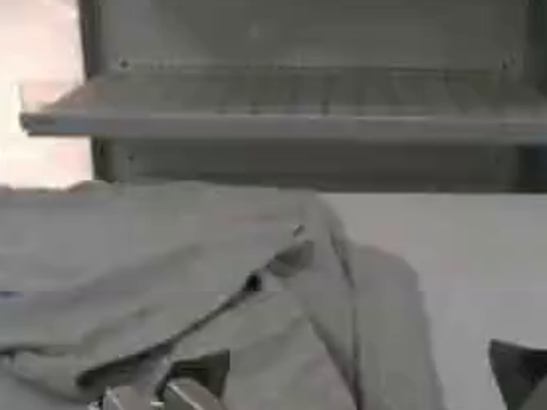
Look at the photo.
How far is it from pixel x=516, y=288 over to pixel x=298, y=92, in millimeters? About 873 mm.
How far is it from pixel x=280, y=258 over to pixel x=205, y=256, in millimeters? About 47 mm.
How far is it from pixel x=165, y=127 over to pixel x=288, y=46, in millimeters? About 418 mm.
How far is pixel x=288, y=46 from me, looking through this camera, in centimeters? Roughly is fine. The depth is 137 cm.
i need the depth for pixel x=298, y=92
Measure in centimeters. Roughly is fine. It's 120 cm away.
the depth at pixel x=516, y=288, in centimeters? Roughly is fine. 36 cm.
